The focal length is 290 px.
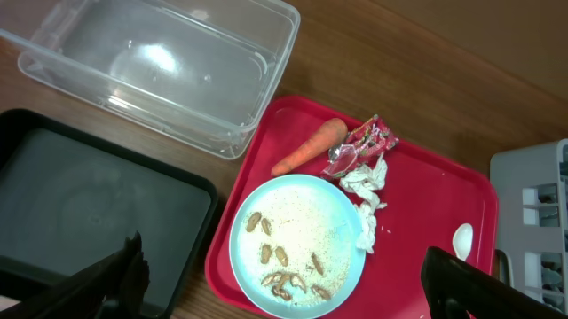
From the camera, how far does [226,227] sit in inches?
14.77

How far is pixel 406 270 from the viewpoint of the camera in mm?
419

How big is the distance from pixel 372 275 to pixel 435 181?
0.187m

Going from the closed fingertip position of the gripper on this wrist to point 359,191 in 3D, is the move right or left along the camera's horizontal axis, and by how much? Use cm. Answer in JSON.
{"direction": "right", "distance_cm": 10.5}

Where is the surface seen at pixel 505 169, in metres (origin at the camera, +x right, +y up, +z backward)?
(0.365, -0.016, -0.472)

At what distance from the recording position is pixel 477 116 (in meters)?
0.523

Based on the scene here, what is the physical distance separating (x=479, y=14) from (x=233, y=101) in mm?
544

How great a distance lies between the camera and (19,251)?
329 millimetres

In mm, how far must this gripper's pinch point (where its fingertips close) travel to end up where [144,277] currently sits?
46

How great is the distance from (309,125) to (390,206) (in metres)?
0.176

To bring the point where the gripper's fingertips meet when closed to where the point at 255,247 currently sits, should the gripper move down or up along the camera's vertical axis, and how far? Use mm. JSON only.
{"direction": "down", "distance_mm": 81}

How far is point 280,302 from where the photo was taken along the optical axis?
366mm

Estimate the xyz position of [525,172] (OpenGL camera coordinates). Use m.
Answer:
(0.372, -0.019, -0.439)

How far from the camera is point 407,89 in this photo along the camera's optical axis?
19.85 inches

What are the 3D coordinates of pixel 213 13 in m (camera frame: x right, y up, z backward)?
(-0.106, 0.218, -0.425)

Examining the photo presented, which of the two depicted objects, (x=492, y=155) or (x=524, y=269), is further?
(x=492, y=155)

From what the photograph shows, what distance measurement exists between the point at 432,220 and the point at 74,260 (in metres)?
0.494

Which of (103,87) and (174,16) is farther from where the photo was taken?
(174,16)

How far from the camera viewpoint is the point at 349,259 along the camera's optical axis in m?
0.397

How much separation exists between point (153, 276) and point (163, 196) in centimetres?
9.8

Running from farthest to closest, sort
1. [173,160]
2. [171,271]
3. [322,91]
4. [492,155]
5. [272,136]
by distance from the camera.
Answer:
[492,155], [322,91], [272,136], [173,160], [171,271]

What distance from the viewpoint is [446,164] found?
0.466m

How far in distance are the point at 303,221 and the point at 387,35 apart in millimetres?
376

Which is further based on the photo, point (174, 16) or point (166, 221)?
point (174, 16)

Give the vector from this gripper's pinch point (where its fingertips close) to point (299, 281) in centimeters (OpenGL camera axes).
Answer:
(2.0, -12.5, -28.1)

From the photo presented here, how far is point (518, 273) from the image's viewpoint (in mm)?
409

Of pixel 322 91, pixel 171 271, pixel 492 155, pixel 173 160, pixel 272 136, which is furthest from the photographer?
pixel 492 155
